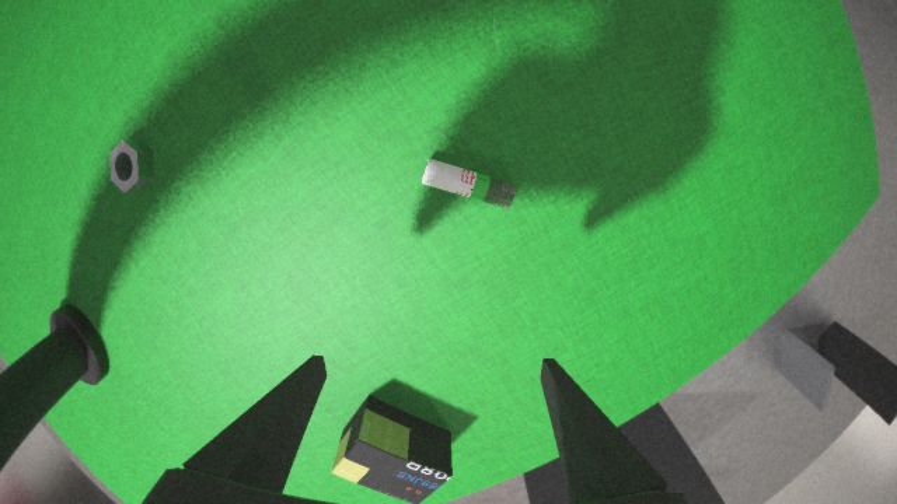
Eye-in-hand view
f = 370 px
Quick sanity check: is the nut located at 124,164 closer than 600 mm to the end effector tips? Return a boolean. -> true
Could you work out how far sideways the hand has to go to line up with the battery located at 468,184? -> 1.6 cm to the right, approximately.
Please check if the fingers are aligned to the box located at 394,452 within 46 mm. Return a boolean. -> false
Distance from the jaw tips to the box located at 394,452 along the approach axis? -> The box located at 394,452: 4.5 cm.
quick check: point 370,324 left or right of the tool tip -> Confirmed: left.
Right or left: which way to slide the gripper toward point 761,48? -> Pretty sure it's right.
